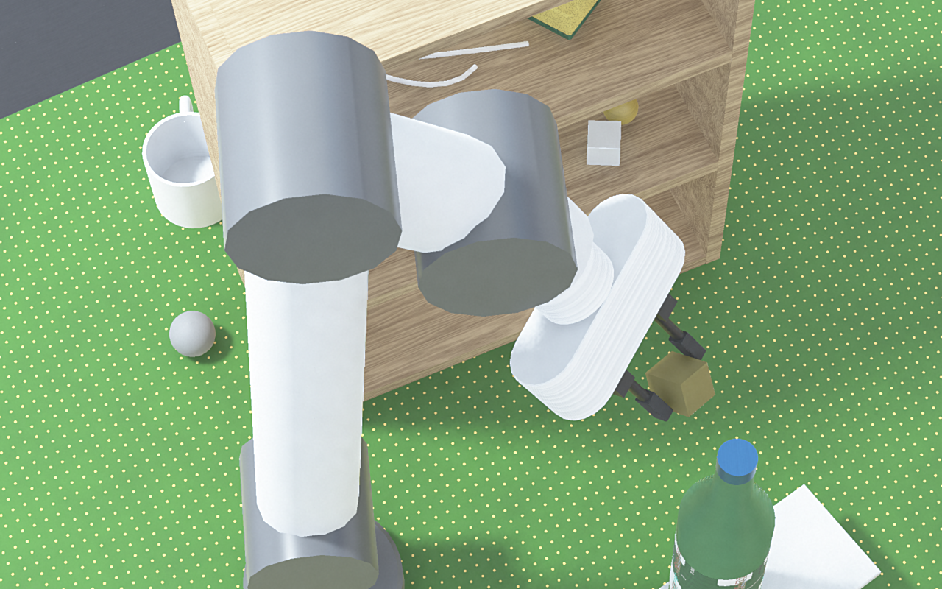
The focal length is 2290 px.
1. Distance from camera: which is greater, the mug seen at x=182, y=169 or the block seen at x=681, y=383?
The mug
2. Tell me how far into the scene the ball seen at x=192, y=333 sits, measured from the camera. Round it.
Approximately 2.1 m
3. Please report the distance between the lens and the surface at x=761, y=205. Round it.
Approximately 2.2 m
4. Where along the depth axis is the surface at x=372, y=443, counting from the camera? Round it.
Approximately 2.1 m
